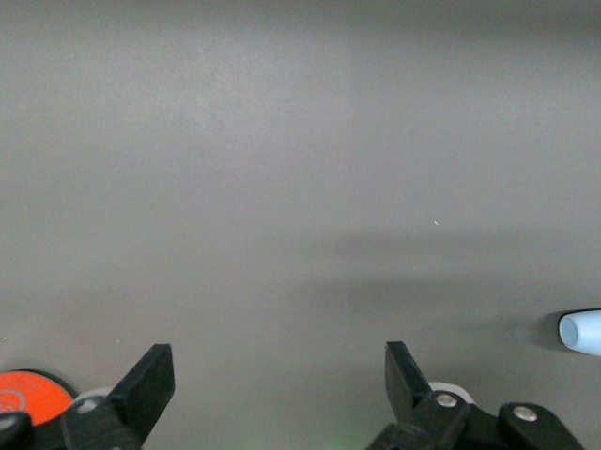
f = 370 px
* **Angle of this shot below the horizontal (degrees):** 79
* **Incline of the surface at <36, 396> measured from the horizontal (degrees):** 16
